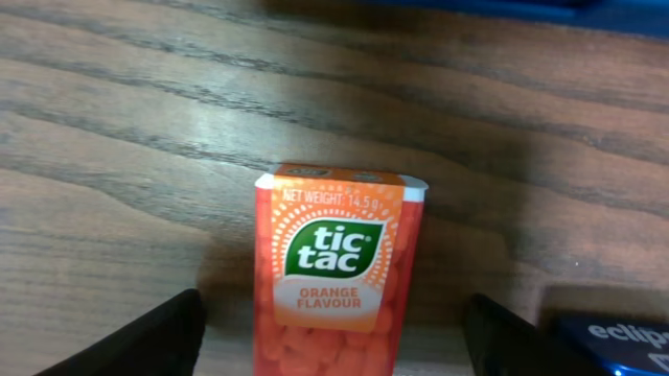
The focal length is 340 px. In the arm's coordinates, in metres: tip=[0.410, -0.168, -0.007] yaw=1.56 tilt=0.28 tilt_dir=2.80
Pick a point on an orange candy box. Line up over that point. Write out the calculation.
Orange candy box: pixel (337, 260)
Spot straight below the gripper: (328, 314)
Offset right in the image ≈ 0.002 m
Offset up in the image ≈ 0.021 m
Image right, in the arm's axes = (cos(yaw), sin(yaw)) = (cos(1.56), sin(1.56)) = (0.011, 1.000)
Image up, in the arm's axes = (-sin(yaw), cos(yaw)) = (-1.000, 0.011)
Move = offset right * image right + offset up * image up = 0.002 * (0.011, 1.000) + 0.021 * (-1.000, 0.011) = (-0.021, 0.002) m
Goal = tip + move = (0.410, -0.168) + (-0.021, 0.002) = (0.389, -0.166) m
Distance to move = sqrt((-0.021)^2 + 0.002^2) = 0.021 m
Lined up already (within 0.02 m)? 0.021 >= 0.02, so no
